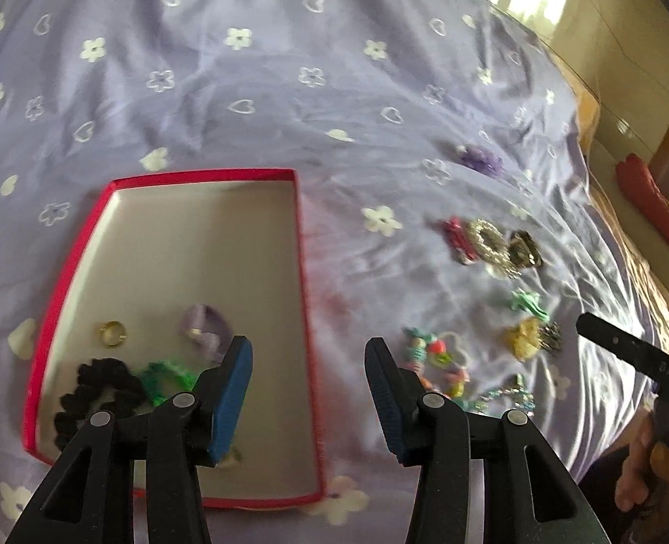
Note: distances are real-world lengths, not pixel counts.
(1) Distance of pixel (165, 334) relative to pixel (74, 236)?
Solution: 161 millimeters.
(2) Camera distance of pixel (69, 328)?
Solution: 171 millimeters.
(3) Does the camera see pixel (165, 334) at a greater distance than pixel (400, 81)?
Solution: Nope.
